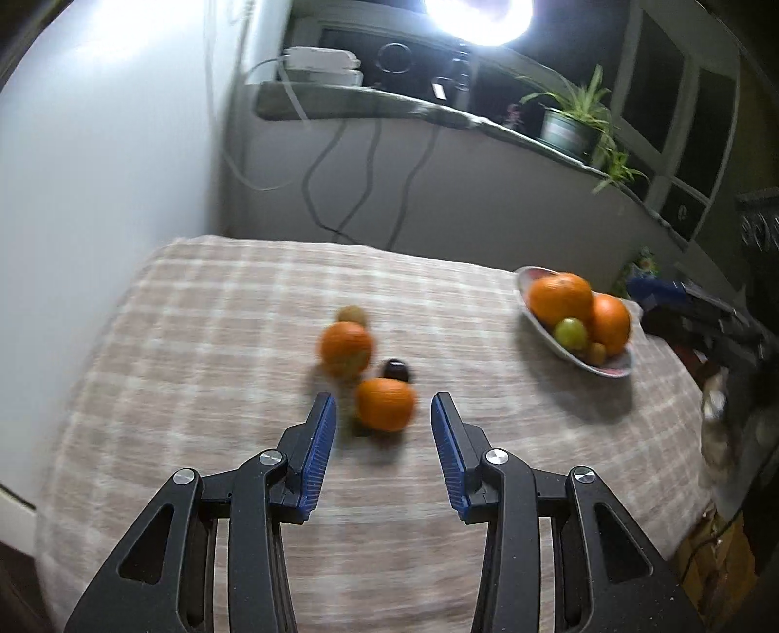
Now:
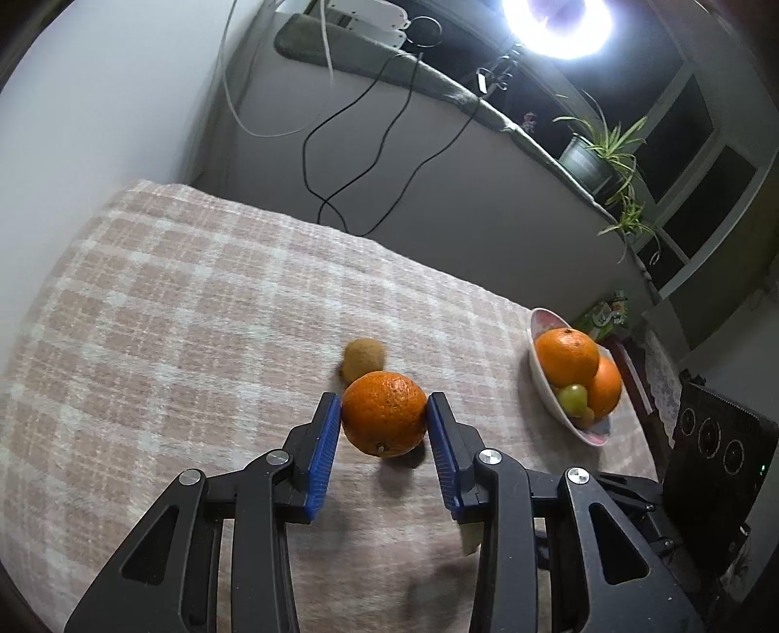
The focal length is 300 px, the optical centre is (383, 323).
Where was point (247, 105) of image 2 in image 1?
[249, 167]
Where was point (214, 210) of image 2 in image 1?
[233, 247]
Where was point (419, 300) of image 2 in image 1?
[408, 280]
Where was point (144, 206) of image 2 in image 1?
[181, 253]
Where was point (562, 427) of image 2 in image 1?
[574, 367]
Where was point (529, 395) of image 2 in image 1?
[532, 343]
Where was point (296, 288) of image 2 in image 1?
[299, 286]
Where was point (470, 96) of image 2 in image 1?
[430, 106]
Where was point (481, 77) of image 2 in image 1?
[437, 86]
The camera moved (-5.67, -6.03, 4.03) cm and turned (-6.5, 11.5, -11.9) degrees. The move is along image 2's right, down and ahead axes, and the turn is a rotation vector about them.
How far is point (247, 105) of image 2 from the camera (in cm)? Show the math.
In image 1: (249, 167)
Lens distortion: too large to triangulate
Depth by eye: about 35.7 cm
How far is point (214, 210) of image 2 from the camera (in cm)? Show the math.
In image 1: (233, 247)
Lens distortion: too large to triangulate
Depth by eye: about 20.7 cm
